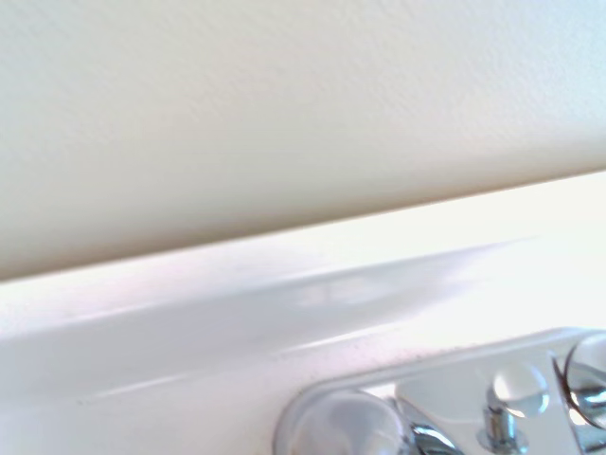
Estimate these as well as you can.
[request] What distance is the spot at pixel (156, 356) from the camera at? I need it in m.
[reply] 0.324 m, roughly.
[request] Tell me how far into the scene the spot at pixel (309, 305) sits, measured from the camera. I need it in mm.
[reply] Roughly 343 mm.
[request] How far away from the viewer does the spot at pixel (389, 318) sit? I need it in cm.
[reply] About 35.8 cm.
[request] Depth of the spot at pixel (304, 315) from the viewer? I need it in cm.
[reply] The spot at pixel (304, 315) sits about 34.3 cm away.
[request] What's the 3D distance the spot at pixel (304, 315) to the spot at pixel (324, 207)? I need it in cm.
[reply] It comes to 7.3 cm.
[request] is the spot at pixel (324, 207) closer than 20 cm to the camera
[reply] nope
